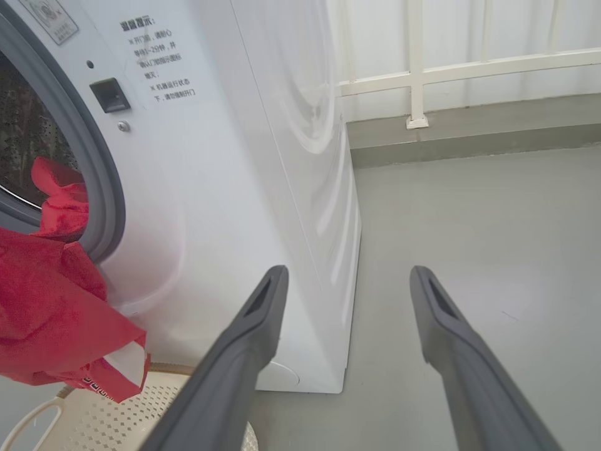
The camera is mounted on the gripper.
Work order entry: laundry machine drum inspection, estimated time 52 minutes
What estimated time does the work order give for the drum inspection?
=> The work order gives an estimated time of 52 minutes.
camera-to-white railing @ x=501, y=62 minus camera-to-point @ x=13, y=314 (cm)?
=> approx. 69.9 centimetres
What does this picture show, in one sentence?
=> It shows a gripper's view of a white front-loading laundry machine with red fabric spilling from its open door towards a basket on a grey floor.
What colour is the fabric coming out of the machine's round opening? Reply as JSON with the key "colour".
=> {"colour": "red"}
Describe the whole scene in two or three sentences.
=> A white front-loading machine with a round opening stands on a smooth grey floor, with red fabric hanging out of it above a cream perforated basket. Two grey gripper fingers reach in from the bottom of the view. A pale railing runs along a low ledge in the background.
Does pixel x=20, y=366 sit beyond the 10 centimetres mark from the camera?
=> yes
